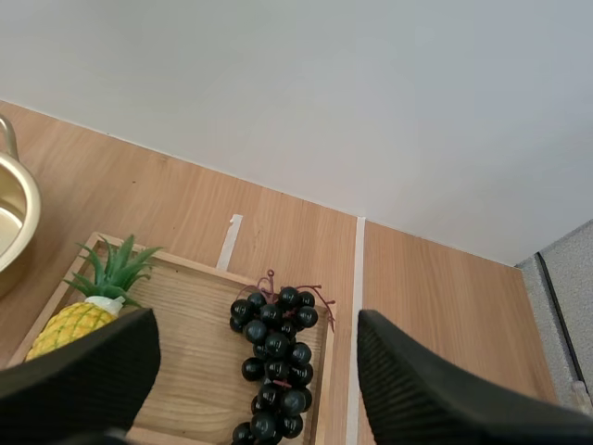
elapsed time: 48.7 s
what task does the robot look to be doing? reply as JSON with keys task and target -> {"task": "probably picking up or placing toy fruit", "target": "likely the dark grapes between the gripper fingers"}
How far off is the yellow pineapple located at <92, 306> from whoever took this picture? A rough figure will do. Answer in a sentence. -> Its depth is about 28 centimeters.
Which would the camera see as farther away: the spot at <405, 221> or the spot at <529, 19>? Answer in a sentence. -> That would be the spot at <405, 221>.
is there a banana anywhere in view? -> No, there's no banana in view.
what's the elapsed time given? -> 48.7 s
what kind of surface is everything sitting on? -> It's all on a light brown wood-look tabletop.
Give an estimate of the distance between the spot at <405, 221> and the spot at <48, 337>. A rough figure will do. Tell me briefly. -> Just about 42 centimeters.
how about the spot at <48, 337>, is it farther than 40 centimeters from the camera -> No
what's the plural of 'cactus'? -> cacti or cactuses
